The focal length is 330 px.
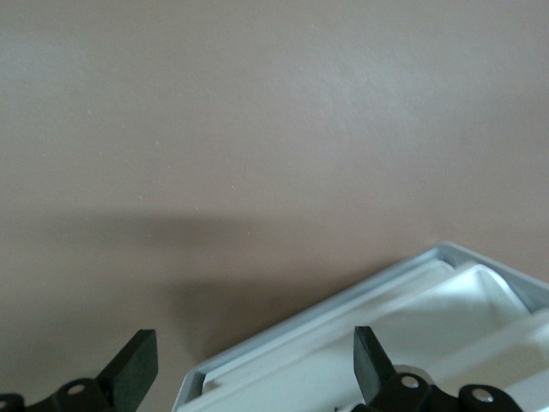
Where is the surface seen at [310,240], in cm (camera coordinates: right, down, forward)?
(3.1, 2.9, 31.5)

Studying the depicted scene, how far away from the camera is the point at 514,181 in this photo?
31.0 centimetres

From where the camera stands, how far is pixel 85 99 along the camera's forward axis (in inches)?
11.25

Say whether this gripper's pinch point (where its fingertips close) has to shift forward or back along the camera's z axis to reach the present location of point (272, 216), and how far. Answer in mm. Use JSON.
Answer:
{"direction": "forward", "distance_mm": 145}

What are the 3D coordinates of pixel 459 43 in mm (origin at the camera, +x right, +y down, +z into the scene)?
(159, -145, 287)

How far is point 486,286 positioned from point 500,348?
0.211 ft

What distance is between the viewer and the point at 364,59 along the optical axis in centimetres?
28.6

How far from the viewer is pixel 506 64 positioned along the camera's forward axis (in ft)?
0.95

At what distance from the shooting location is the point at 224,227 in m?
0.31

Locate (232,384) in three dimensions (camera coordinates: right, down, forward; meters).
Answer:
(-0.032, 0.127, 0.240)

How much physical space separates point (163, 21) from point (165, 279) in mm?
229

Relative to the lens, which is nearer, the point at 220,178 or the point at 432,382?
the point at 432,382

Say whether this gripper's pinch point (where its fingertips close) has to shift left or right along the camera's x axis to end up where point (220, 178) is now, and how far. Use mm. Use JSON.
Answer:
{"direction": "left", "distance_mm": 41}

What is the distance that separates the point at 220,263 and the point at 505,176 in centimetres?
28.1

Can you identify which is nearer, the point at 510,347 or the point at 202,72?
the point at 510,347

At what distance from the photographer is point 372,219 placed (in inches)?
12.32

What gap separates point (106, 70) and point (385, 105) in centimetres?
24.4

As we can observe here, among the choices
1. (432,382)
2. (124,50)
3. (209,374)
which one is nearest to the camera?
(432,382)

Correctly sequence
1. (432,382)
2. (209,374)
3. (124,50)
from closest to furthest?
(432,382), (124,50), (209,374)

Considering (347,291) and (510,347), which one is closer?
(510,347)

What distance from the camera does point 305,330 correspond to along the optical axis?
0.31m

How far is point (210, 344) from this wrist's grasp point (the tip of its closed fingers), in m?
0.19

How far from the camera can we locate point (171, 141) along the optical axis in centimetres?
29.5

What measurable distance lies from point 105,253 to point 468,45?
37.8cm

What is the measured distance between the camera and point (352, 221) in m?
0.31

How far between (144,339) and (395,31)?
0.30 metres

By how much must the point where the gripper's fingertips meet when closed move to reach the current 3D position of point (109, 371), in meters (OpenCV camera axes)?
(-0.049, -0.006, -0.049)
